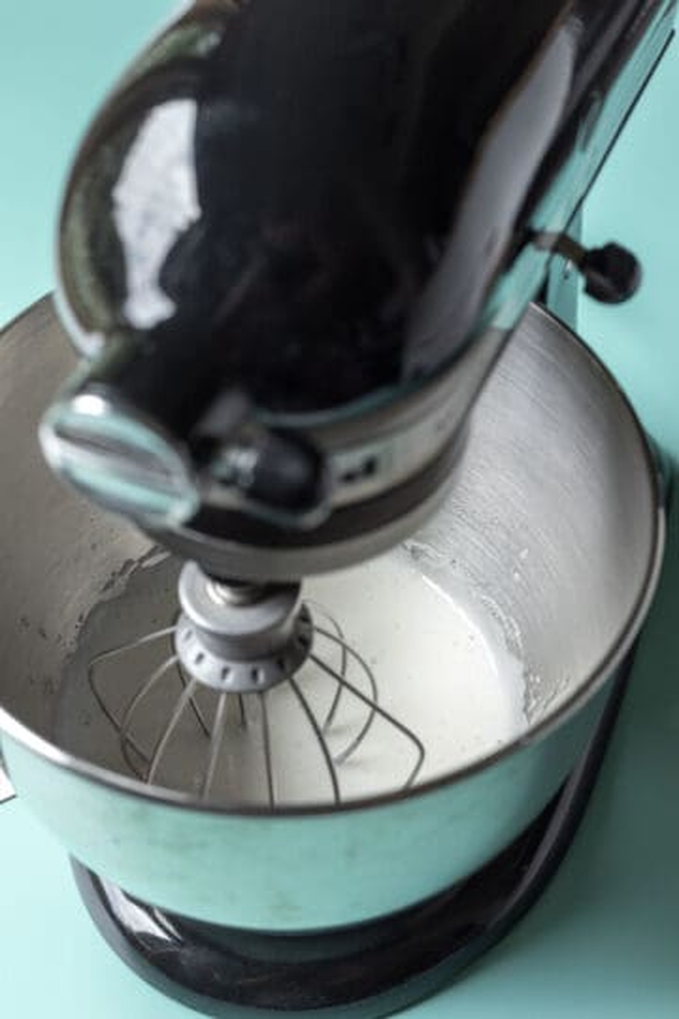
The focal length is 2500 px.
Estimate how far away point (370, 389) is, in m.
0.635
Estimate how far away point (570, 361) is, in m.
0.827
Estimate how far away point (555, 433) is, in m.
0.859
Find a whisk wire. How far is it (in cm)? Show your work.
Location: (380, 712)
Endpoints: (312, 653), (421, 767)
Apparent size = √((421 - 312)² + (767 - 653)²) = 158 px
Real size ≈ 5.2 cm
Distance from the camera = focal length · real size / apparent size = 2500 · 5.2 / 158 = 82.3 cm
